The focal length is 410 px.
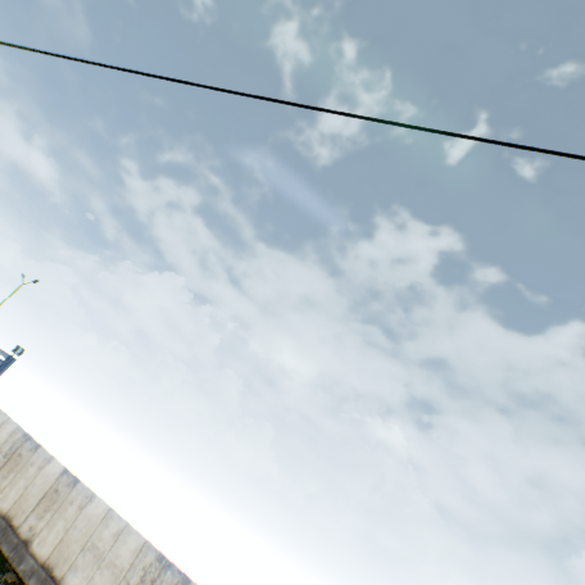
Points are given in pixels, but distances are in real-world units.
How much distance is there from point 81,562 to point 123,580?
7.27 feet

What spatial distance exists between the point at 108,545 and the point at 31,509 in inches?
192

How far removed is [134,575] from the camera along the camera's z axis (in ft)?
51.0

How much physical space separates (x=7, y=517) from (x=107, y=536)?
579cm

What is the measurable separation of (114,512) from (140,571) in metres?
2.72

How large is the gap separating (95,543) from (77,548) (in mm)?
808

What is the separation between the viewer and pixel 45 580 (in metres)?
16.3

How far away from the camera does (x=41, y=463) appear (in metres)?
19.9

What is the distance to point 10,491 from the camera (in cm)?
1940

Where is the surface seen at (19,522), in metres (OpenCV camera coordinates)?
(-12.10, 10.00, 18.23)

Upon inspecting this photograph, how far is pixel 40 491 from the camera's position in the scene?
18933 mm

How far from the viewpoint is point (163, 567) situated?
15421mm

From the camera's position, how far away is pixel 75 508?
58.7ft

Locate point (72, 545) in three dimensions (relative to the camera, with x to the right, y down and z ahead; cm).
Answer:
(-897, 1007, 1689)

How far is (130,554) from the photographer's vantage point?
16.0m

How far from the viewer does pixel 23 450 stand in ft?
68.1

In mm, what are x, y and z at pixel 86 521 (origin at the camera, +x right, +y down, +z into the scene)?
(-8667, 9386, 17384)
